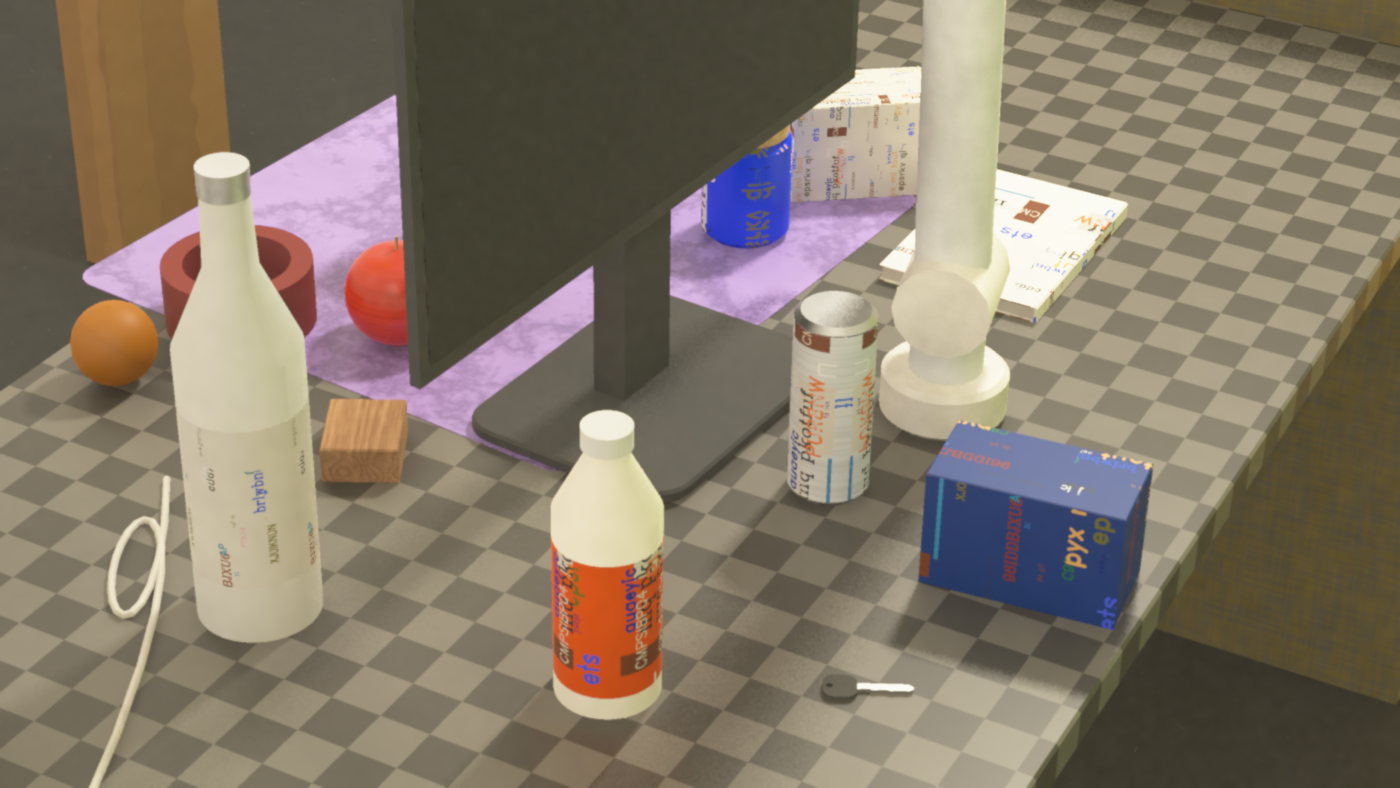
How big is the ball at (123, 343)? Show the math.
Physical span ≈ 5.7 cm
Opposite edges: (70, 343), (157, 343)
Span in the image = 157 − 70 = 87 px
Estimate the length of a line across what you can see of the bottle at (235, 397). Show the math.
Physical span ≈ 7.4 cm
Opposite edges: (176, 403), (307, 390)
Span in the image = √((307 − 176)² + (403 − 390)²) = 132 px
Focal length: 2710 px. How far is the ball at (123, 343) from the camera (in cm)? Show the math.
Distance from the camera = focal length × physical span ÷ span in the image = 2710 × 5.7 ÷ 87 = 177.6 cm
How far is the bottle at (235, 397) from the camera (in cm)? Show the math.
Distance from the camera = focal length × physical span ÷ span in the image = 2710 × 7.4 ÷ 132 = 151.9 cm
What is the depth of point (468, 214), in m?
1.579
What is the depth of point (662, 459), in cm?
177.1
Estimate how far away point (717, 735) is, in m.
1.553
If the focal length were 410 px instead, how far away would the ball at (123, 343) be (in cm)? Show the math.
Distance from the camera = focal length × physical span ÷ span in the image = 410 × 5.7 ÷ 87 = 26.9 cm
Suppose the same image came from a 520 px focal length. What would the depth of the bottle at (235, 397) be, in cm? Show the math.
Distance from the camera = focal length × physical span ÷ span in the image = 520 × 7.4 ÷ 132 = 29.2 cm
